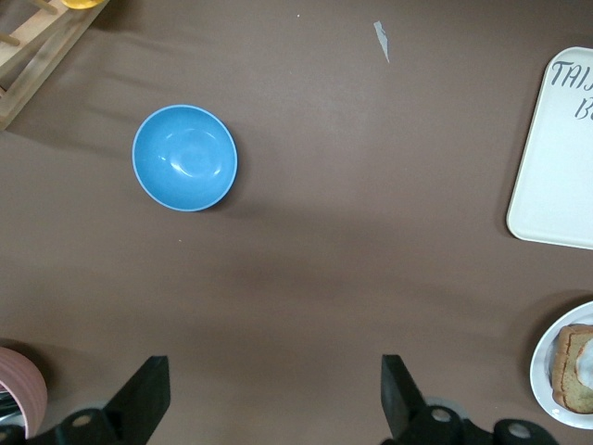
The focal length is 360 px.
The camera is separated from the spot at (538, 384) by fifty-five centimetres.
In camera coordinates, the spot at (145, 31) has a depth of forty-seven centimetres.
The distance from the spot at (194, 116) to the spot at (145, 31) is fourteen centimetres.
